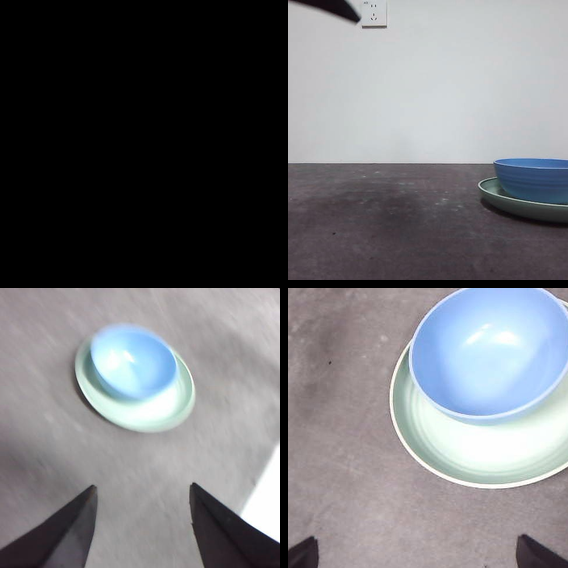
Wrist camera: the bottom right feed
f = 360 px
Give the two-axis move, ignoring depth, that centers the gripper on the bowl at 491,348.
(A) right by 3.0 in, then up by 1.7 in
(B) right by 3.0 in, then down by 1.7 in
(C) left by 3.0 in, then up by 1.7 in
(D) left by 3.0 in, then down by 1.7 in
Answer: A
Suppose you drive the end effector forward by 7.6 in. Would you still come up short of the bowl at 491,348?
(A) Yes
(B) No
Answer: A
